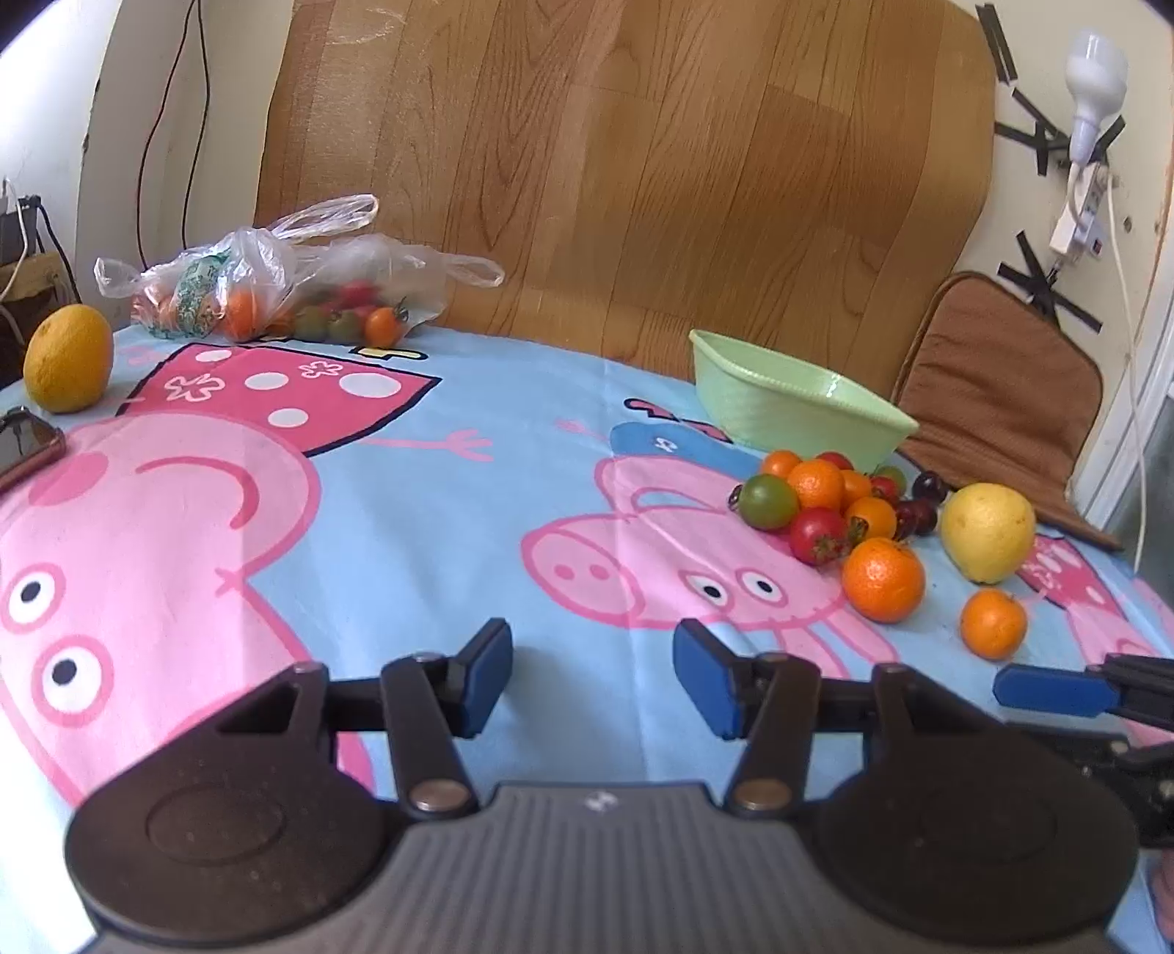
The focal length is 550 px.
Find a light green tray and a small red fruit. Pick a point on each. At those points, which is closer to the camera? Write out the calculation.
Light green tray: pixel (768, 398), depth ≈ 34.9 cm
Small red fruit: pixel (817, 534), depth ≈ 24.4 cm
Depths: 24.4 < 34.9
Closer: small red fruit
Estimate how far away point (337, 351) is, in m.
0.35
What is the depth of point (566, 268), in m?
0.50
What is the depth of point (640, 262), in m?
0.50
